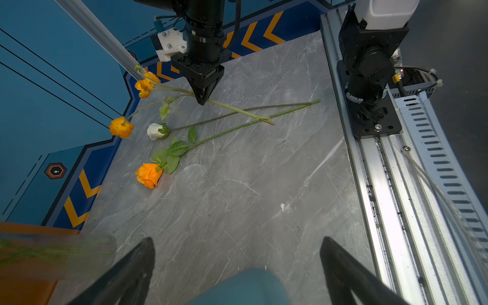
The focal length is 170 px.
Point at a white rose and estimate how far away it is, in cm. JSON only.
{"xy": [155, 135], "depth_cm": 51.9}
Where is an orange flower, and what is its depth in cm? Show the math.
Position in the image: (148, 175)
Edge pixels: (139, 167), (158, 179)
Apparent size = sqrt((158 - 139)**2 + (179 - 167)**2) = 22 px
Physical size ~ 5.5 cm
Depth = focal length * physical size / apparent size = 170 * 5.5 / 22 = 42.5 cm
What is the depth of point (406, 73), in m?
0.342
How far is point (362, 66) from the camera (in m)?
0.253
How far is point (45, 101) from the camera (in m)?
0.489
